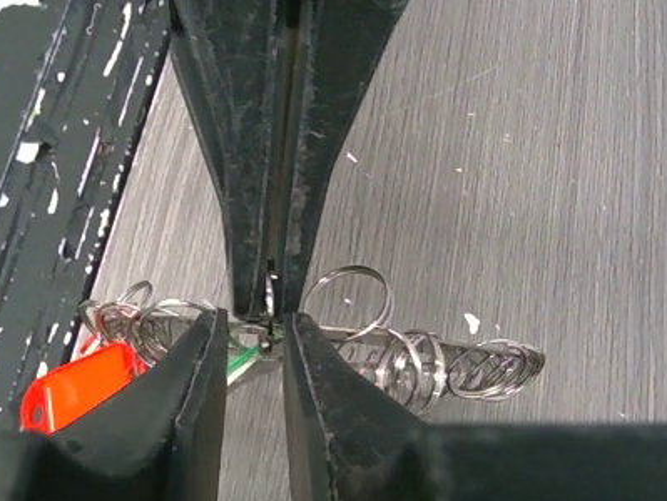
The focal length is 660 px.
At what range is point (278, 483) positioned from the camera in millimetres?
307

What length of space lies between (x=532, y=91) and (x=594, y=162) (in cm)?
5.2

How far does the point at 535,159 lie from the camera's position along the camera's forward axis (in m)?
0.368

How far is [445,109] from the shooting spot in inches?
14.63

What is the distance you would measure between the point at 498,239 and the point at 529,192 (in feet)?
0.106

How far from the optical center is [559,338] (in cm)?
34.1

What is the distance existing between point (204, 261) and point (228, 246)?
0.638ft

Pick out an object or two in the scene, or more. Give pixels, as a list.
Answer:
- green key [239, 364]

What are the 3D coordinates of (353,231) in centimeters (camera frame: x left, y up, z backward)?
(-1.0, 1.0, -34.7)

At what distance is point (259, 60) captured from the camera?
120 mm

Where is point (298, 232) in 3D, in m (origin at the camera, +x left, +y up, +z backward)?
(0.008, 0.004, -0.140)

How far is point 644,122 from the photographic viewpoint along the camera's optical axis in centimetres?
38.0

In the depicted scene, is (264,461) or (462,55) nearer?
(264,461)

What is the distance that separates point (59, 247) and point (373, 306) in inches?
6.49

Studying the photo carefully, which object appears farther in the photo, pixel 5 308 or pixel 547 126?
pixel 547 126

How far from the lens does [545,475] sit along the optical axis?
0.035 m

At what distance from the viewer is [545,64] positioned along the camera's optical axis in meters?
0.386

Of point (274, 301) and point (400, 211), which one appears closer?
point (274, 301)
